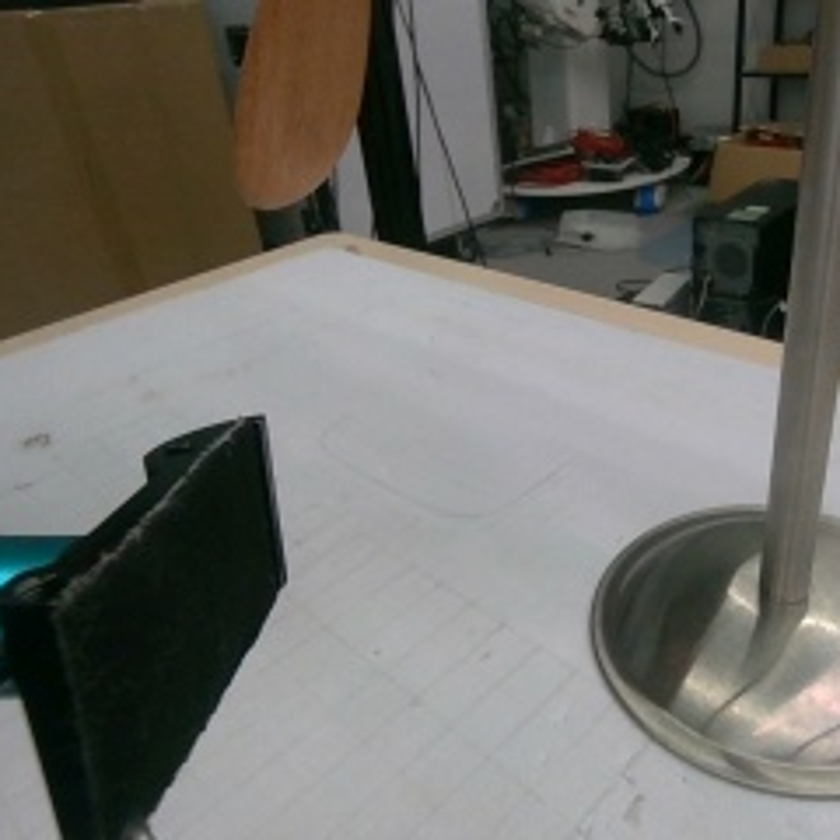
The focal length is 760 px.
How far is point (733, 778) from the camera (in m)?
0.244
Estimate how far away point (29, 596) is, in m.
0.057
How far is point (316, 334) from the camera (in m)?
0.590
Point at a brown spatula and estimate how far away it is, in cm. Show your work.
Location: (306, 36)
Opposite edges: (238, 94), (355, 110)
Size in the image = √((355 − 238)² + (110 − 94)²) = 118 px
True size ≈ 3.6 cm
Distance = focal length × true size / size in the image = 760 × 3.6 / 118 = 23.2 cm
